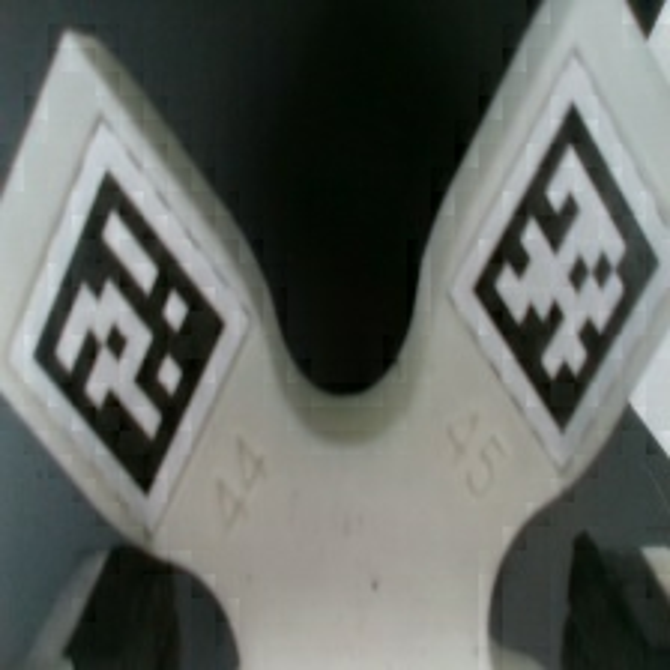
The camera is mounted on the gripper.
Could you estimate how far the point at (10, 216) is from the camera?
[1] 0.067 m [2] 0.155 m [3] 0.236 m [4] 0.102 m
[1] 0.067 m
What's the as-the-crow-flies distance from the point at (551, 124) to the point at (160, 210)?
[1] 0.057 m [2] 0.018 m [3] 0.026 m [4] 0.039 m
[1] 0.057 m
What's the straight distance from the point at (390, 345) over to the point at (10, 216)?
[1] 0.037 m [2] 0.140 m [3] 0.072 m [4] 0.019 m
[3] 0.072 m
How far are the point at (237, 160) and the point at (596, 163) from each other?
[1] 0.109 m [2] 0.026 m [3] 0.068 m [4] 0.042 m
[3] 0.068 m
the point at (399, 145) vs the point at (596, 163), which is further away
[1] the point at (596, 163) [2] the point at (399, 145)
[2] the point at (399, 145)
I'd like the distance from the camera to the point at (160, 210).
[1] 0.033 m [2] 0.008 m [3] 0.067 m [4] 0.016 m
[3] 0.067 m
